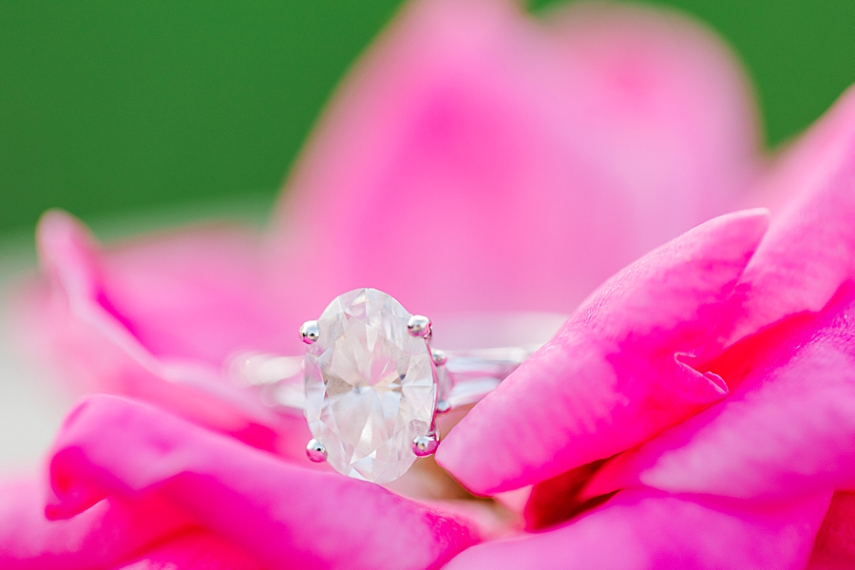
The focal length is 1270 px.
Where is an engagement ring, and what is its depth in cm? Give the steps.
Location: (389, 377)
Edge pixels: (266, 403), (562, 320)
Span in the image = √((562 − 266)² + (403 − 320)²) = 307 px
Actual span ≈ 1.4 cm
Distance = focal length × actual span ÷ span in the image = 1270 × 1.4 ÷ 307 = 5.8 cm
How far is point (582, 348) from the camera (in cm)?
4.8
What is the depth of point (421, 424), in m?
0.057
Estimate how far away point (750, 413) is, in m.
0.047
